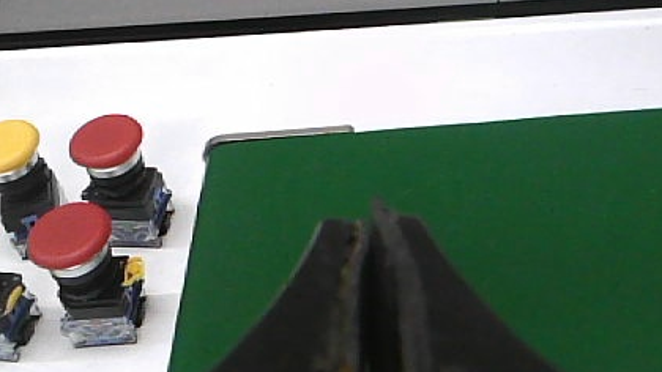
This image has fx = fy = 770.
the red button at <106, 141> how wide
Around 3.7 centimetres

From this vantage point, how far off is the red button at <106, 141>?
Around 40.6 centimetres

